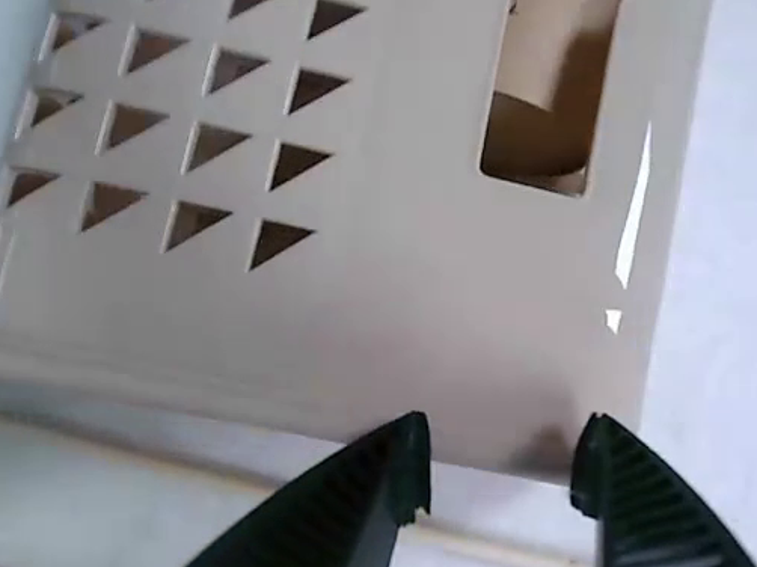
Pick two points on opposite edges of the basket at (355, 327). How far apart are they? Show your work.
Physical size ≈ 14.3 cm
Edge pixels: (22, 117), (671, 230)
Apparent size = √((671 - 22)² + (230 - 117)²) = 659 px
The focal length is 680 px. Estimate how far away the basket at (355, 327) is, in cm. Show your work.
Distance from the camera = focal length × physical size / apparent size = 680 × 14.3 / 659 = 14.8 cm
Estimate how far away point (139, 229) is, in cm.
14.2
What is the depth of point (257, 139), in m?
0.144
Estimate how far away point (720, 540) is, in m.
0.093
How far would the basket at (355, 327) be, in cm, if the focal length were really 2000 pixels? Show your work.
Distance from the camera = focal length × physical size / apparent size = 2000 × 14.3 / 659 = 43.4 cm
